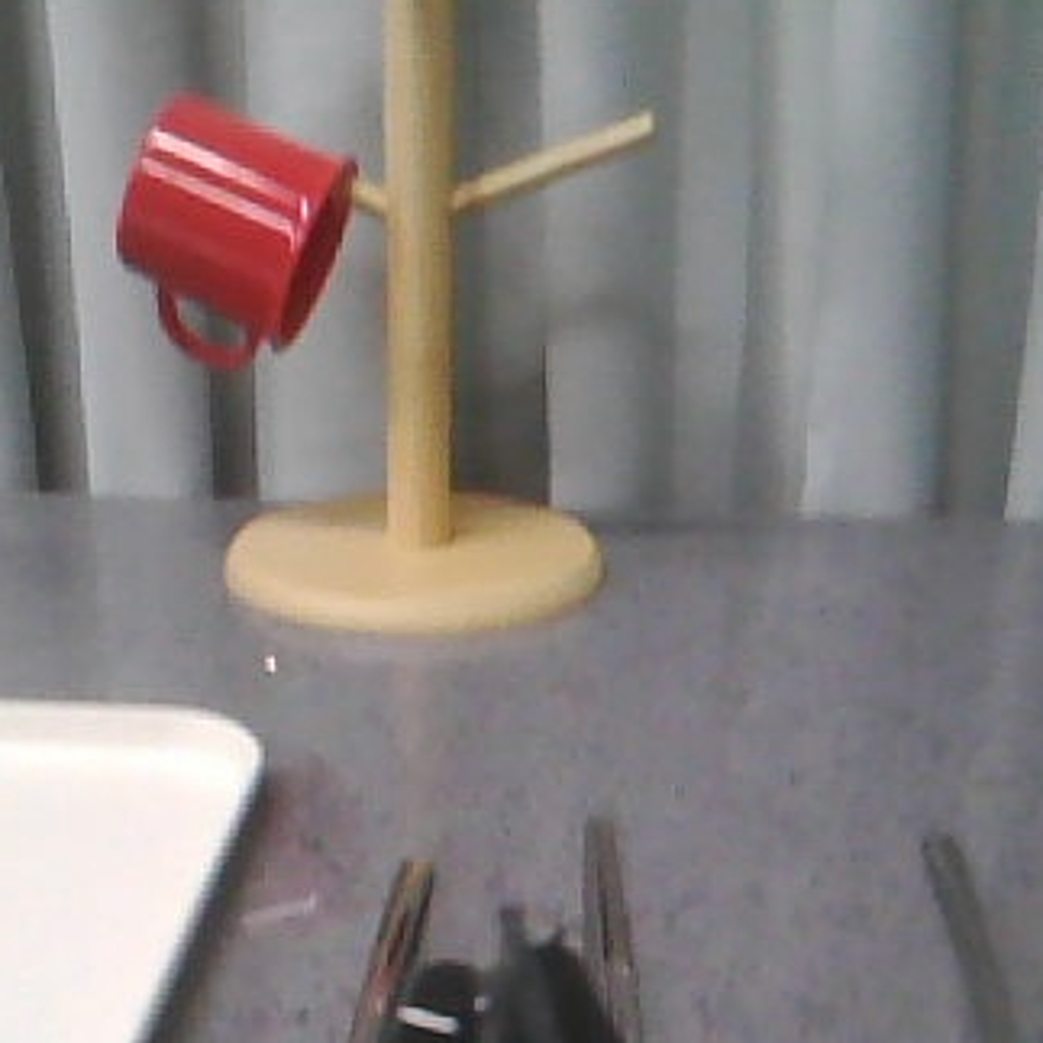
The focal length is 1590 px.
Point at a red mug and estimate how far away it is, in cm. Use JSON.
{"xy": [237, 211], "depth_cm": 55.6}
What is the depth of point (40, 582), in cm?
62.1
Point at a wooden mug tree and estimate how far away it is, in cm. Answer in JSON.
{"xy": [414, 553], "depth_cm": 62.1}
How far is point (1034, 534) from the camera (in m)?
0.70
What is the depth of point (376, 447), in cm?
70.7
